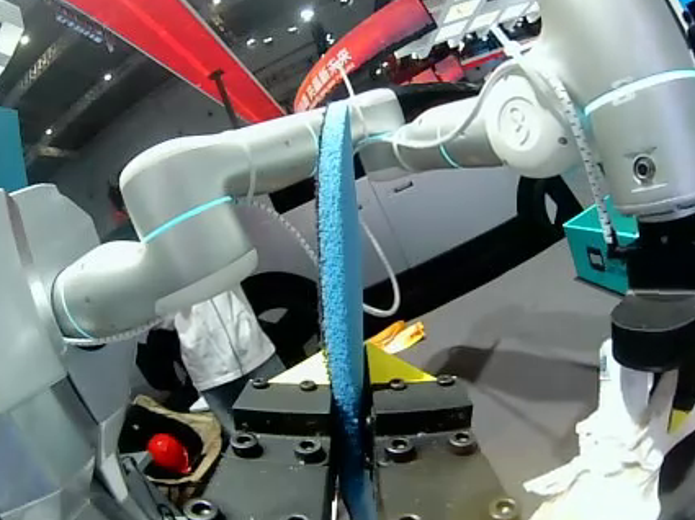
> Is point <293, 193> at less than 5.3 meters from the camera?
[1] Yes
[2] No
[1]
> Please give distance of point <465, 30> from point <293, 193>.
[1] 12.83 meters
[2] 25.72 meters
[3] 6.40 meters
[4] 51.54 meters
[3]
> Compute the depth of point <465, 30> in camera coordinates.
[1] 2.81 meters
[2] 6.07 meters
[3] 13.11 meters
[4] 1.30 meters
[2]
